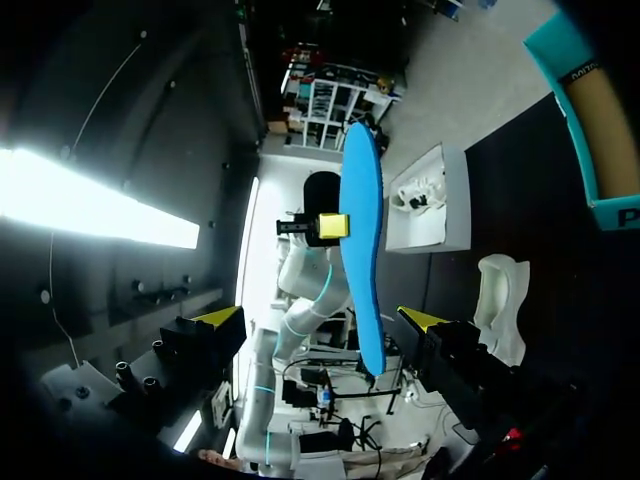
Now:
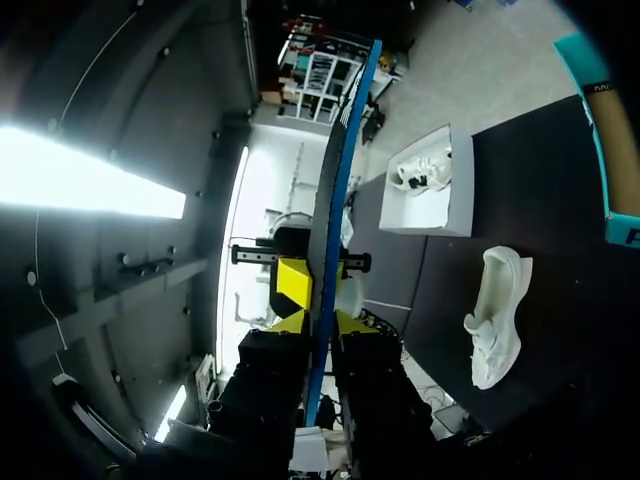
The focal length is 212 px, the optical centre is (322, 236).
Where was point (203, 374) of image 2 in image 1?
[219, 400]
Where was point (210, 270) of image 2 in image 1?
[225, 299]
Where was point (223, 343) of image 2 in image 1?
[239, 370]
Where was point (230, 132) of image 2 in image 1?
[240, 163]
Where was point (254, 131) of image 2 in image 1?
[263, 161]
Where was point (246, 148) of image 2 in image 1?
[256, 178]
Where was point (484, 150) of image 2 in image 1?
[477, 162]
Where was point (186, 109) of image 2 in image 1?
[195, 141]
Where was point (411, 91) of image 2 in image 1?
[411, 110]
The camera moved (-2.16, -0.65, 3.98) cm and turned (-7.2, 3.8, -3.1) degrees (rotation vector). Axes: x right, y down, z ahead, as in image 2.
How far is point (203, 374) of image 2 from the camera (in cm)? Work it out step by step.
In image 1: (219, 400)
Lens distortion: too large to triangulate
Depth by eye ~ 342.4 cm
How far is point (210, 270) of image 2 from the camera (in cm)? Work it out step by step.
In image 1: (225, 299)
Lens distortion: too large to triangulate
Depth by eye ~ 449.6 cm
